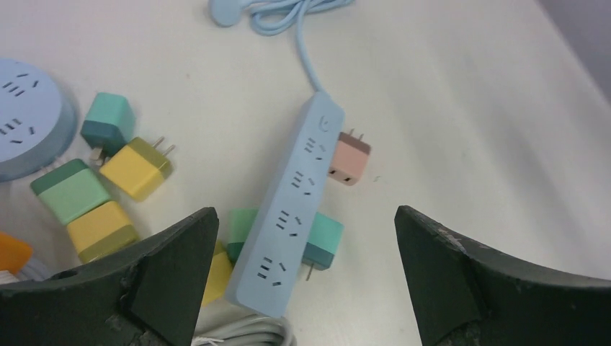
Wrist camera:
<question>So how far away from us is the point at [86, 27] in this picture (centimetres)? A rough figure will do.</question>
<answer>The z-distance from the camera to the point at [86, 27] is 33 centimetres.</answer>
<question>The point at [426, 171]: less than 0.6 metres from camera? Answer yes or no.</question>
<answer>yes</answer>
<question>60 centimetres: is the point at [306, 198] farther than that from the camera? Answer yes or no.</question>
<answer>no</answer>
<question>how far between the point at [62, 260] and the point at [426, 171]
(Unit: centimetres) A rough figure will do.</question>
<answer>The distance of the point at [62, 260] from the point at [426, 171] is about 38 centimetres.</answer>
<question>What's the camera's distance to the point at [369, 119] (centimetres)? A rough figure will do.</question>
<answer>Looking through the camera, the point at [369, 119] is about 39 centimetres away.</answer>
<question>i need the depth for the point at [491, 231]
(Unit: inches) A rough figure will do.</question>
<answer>Relative to the camera, the point at [491, 231] sits at a depth of 15 inches.</answer>
